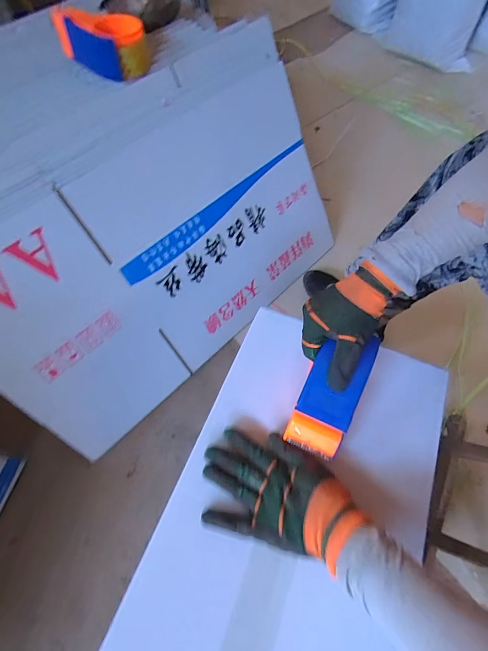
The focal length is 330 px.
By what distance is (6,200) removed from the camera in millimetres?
513

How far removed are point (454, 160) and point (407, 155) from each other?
96.7 centimetres

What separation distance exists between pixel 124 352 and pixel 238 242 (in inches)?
13.41

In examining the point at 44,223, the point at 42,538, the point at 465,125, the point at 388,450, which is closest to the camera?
the point at 388,450

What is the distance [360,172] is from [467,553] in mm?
1125

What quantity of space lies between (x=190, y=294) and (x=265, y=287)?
0.209 meters

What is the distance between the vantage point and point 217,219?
691 mm

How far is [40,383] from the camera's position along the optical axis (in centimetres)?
55.9

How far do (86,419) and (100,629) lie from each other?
1.127 ft

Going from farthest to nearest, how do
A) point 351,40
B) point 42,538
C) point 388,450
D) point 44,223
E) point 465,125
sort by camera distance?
point 351,40 > point 465,125 > point 42,538 > point 44,223 > point 388,450

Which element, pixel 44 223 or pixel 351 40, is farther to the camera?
pixel 351 40

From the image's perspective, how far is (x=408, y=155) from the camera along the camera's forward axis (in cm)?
125.6

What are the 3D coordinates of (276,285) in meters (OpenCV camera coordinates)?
(0.082, -0.101, 0.843)

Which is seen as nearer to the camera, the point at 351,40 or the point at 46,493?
the point at 46,493

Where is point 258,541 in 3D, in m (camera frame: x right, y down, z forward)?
(0.015, 0.232, 0.352)

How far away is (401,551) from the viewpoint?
28.9 cm

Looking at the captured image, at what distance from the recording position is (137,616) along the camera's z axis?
0.321 m

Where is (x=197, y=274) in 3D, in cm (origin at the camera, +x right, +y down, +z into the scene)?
(-9.9, -10.6, 69.4)

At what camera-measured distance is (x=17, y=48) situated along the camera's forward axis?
2.055 feet

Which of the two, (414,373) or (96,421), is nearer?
(414,373)

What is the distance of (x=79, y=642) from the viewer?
0.525 meters

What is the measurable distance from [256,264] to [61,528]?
2.198 ft

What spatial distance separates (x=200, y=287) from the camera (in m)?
0.707
